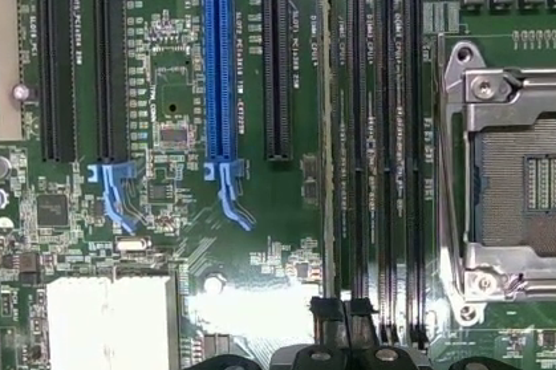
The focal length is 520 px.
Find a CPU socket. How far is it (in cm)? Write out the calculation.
Pixel: (551, 206)
Opposite edges: (552, 69), (555, 298)
Apparent size = sqrt((555 - 552)^2 + (298 - 69)^2) = 229 px
True size ≈ 8.2 cm
Distance from the camera = focal length * true size / apparent size = 520 * 8.2 / 229 = 18.6 cm
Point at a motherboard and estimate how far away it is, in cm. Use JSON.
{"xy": [240, 73], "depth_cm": 19.2}
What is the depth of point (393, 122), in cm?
18.9
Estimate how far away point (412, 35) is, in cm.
18.8
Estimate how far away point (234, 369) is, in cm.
9.8
